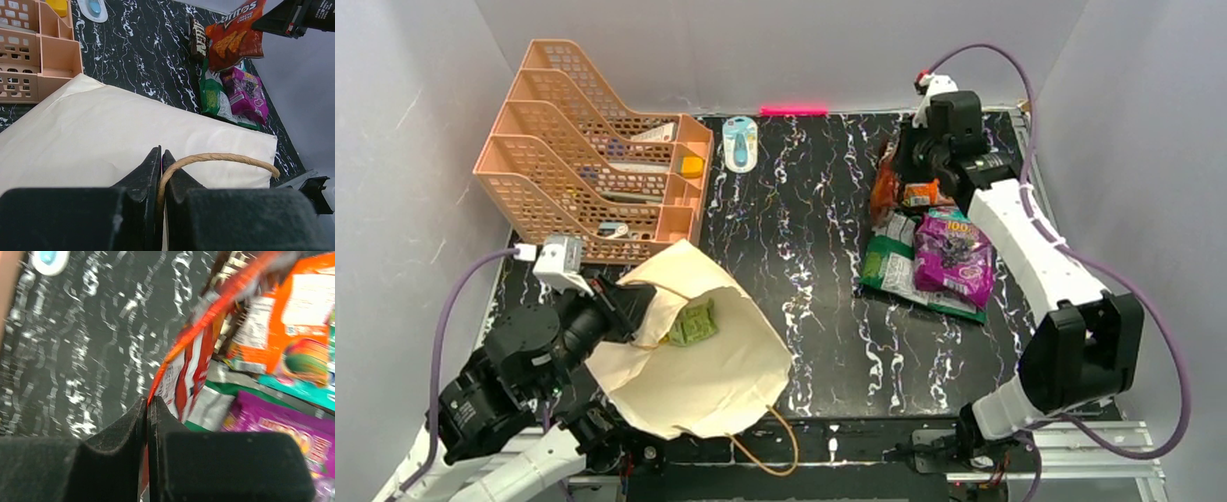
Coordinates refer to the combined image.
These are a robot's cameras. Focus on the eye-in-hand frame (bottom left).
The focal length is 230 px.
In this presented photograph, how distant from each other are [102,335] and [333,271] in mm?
326

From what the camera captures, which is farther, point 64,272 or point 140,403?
point 64,272

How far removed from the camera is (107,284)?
0.38 metres

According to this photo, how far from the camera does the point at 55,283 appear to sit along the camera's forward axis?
0.40 m

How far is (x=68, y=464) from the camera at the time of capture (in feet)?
0.12

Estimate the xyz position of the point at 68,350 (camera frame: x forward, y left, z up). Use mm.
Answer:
(391, 175, 46)

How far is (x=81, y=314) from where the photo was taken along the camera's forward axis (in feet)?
1.28

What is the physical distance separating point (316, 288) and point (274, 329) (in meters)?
0.06

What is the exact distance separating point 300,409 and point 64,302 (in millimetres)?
420

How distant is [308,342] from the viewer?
0.28 metres

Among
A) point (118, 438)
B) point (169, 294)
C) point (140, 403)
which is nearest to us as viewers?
point (118, 438)

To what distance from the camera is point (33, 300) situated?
1.331ft

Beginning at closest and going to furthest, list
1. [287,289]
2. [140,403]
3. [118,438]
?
[118,438] → [140,403] → [287,289]

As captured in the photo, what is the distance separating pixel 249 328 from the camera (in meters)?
0.27

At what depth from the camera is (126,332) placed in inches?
14.77

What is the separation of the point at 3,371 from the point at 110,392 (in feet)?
0.71

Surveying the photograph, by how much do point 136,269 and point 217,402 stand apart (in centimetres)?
25.6

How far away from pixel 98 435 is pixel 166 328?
11.82 inches

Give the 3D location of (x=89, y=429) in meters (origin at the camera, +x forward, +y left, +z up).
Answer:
(0.378, 0.132, -0.089)

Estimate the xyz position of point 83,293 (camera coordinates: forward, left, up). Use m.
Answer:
(0.390, 0.148, 0.146)

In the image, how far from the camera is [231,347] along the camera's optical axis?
30.1 centimetres

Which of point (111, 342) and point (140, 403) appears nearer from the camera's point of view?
point (140, 403)

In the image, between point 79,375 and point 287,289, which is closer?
point 287,289
